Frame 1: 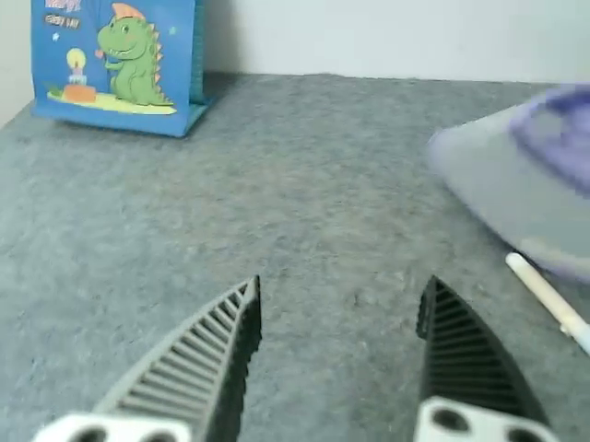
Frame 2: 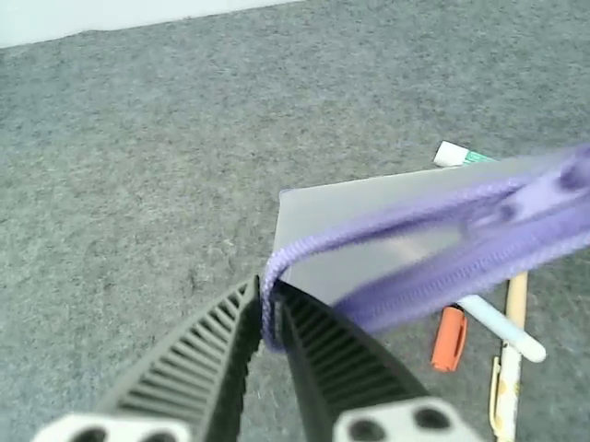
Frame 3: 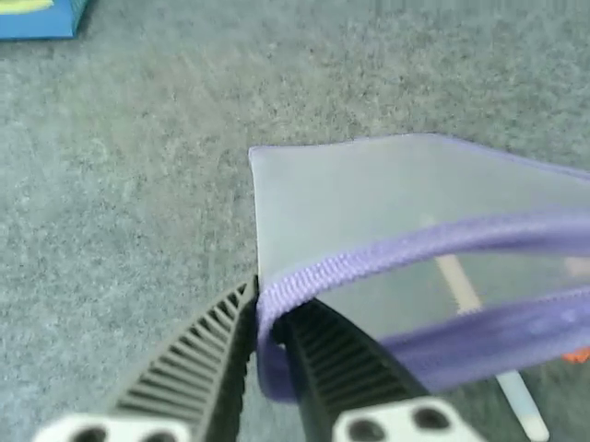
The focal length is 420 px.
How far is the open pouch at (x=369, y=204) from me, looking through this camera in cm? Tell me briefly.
25.4cm or so.

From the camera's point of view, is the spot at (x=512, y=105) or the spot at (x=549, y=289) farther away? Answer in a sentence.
The spot at (x=512, y=105) lies farther out.

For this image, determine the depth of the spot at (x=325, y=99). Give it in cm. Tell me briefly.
Depth: 31.7cm.

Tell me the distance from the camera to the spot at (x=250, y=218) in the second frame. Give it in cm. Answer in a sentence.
The spot at (x=250, y=218) in the second frame sits about 32.1cm away.

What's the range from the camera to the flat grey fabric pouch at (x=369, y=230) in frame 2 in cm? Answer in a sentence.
That's 11.8cm.

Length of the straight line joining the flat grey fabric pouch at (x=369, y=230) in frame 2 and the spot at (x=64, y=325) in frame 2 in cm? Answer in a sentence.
It's about 24.6cm.

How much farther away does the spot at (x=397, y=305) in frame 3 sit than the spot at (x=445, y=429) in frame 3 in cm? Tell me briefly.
By about 19.2cm.

